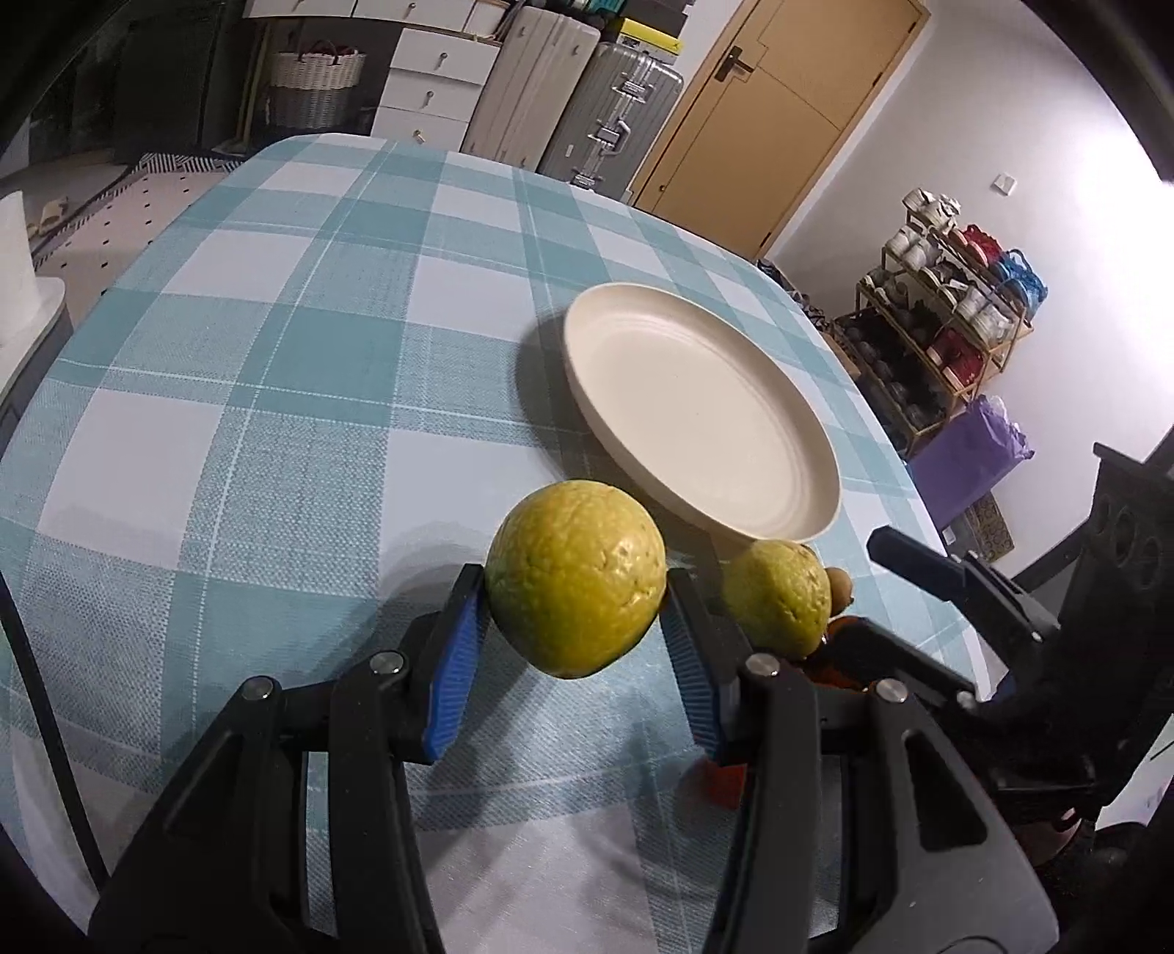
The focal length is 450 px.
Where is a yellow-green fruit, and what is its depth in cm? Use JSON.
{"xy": [577, 558], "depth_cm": 10.3}
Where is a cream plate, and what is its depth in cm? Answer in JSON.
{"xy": [679, 395], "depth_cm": 26.8}
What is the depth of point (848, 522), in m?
0.280
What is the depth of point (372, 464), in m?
0.161
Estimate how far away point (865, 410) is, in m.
0.440
